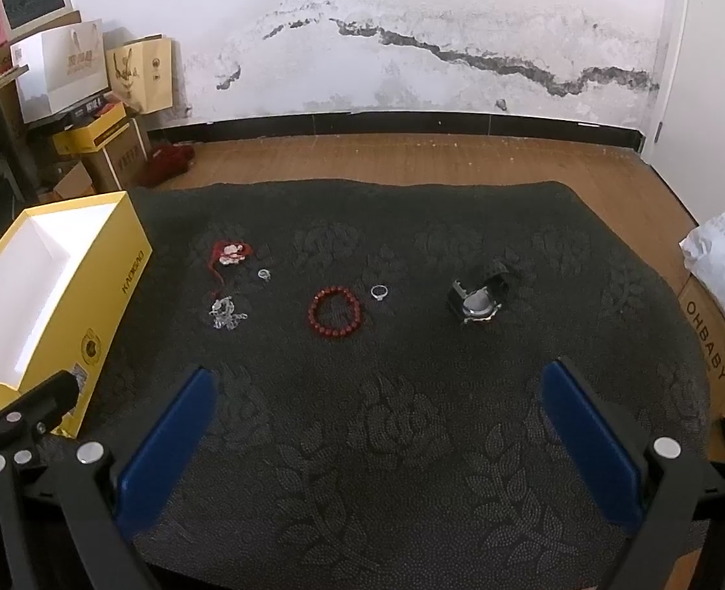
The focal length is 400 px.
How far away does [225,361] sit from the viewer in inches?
16.00

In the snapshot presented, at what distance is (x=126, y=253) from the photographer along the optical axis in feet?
1.50

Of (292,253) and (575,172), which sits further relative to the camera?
(575,172)

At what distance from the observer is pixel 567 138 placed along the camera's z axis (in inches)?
62.75

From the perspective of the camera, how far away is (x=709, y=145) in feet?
3.35

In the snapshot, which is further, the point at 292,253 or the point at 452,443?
the point at 292,253

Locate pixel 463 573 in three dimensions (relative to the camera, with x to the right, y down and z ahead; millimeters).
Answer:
(76, 225, 253)

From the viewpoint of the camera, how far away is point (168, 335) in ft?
1.41

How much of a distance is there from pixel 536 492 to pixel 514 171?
4.588 feet

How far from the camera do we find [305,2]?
1.26 m

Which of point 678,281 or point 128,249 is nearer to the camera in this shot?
point 128,249

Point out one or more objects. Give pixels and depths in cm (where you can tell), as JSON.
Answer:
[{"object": "black watch", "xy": [478, 292], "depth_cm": 39.3}, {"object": "red bead bracelet", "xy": [336, 311]}, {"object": "open yellow box", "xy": [120, 278], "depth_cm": 44.3}, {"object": "small ring", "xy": [379, 292]}]

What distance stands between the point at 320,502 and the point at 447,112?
1657mm

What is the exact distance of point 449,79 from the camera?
147.9 cm

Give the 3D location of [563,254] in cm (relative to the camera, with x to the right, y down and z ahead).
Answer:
(26.9, -5.1, 48.4)

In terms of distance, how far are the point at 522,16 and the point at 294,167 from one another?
3.775 feet

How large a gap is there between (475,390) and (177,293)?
37.6 centimetres

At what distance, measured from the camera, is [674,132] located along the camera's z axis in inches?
48.53
